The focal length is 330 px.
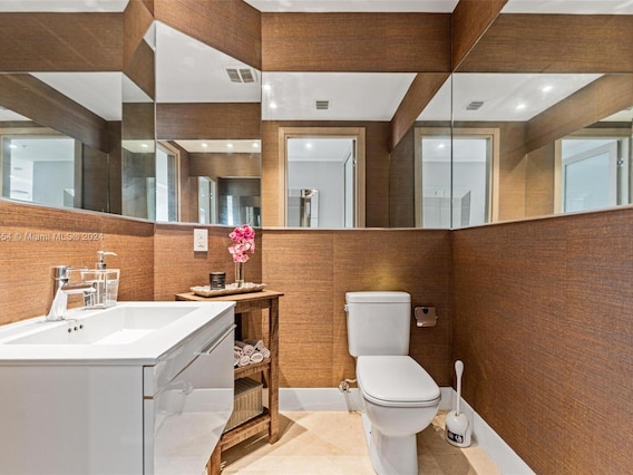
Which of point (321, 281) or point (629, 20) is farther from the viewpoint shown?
point (321, 281)

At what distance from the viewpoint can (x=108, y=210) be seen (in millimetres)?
1406

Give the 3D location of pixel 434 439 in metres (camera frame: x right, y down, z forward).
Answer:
(0.67, 1.15, 1.87)

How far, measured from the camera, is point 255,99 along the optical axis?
210cm

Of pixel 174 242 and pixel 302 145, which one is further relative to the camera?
pixel 302 145

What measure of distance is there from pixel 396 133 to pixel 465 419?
5.83 ft

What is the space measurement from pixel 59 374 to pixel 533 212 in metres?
1.69

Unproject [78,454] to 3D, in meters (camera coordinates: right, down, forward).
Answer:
(-0.50, 0.45, 0.69)

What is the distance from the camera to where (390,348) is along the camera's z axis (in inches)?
79.7

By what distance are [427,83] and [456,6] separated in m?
0.46

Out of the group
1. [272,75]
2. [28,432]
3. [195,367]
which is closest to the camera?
[28,432]

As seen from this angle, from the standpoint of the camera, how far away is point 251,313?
2072mm

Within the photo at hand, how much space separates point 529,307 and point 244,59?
206cm

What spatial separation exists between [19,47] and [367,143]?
172 cm

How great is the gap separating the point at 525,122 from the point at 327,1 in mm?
1394

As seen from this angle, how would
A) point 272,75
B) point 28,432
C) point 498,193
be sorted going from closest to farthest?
point 28,432, point 498,193, point 272,75

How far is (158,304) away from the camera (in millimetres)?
1331

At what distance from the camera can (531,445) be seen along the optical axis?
1392 millimetres

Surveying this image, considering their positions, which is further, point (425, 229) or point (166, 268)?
point (425, 229)

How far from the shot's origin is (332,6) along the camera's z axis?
2.08m

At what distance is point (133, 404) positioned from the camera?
27.5 inches

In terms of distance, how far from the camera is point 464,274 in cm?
203

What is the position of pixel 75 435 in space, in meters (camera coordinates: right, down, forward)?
(-0.50, 0.41, 0.69)
